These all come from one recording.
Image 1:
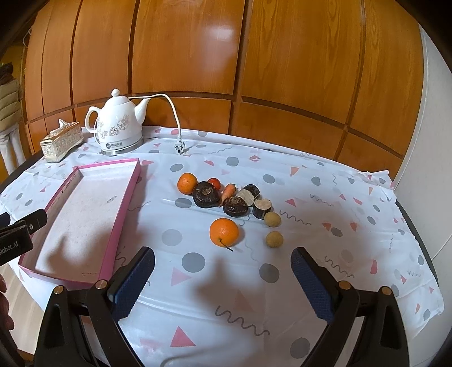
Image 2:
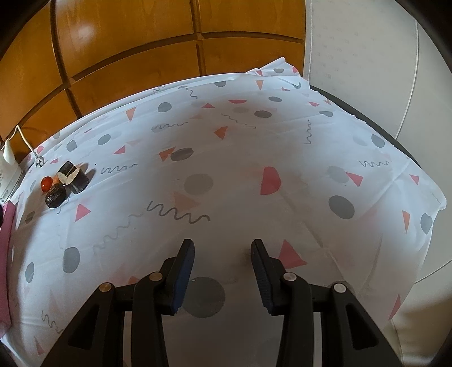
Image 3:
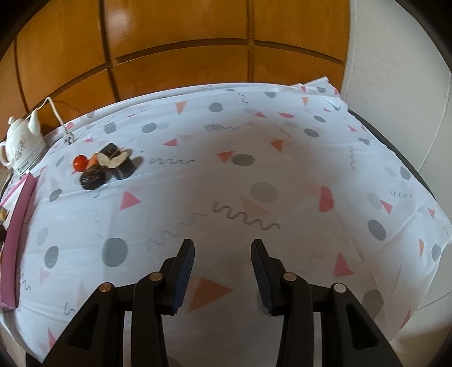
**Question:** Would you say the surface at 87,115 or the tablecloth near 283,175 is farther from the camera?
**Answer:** The surface at 87,115.

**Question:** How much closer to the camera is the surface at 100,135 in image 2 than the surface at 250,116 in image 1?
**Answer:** 20.8cm.

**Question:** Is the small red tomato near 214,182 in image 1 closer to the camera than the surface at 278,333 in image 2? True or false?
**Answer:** False.

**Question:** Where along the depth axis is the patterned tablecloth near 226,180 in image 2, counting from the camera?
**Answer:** 17.5cm.

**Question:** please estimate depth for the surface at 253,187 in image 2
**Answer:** 16.6cm.

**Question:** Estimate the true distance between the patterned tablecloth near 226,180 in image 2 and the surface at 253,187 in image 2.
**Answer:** 2.8cm.

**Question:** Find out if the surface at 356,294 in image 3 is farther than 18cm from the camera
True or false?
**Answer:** False.

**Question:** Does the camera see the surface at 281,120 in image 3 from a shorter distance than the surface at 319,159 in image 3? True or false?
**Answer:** False.

